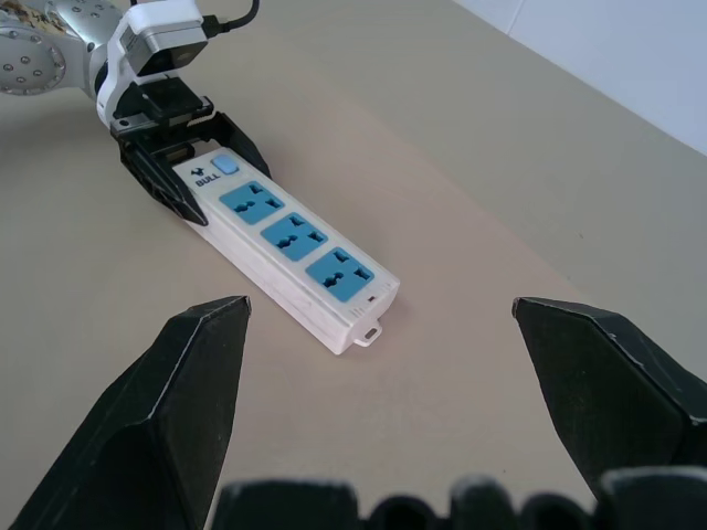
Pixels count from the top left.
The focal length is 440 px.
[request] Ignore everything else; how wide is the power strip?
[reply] 0.061 metres
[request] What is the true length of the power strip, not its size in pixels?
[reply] 0.181 metres
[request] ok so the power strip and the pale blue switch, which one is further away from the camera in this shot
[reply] the pale blue switch
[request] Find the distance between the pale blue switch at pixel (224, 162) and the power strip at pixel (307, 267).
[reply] 0.108 metres
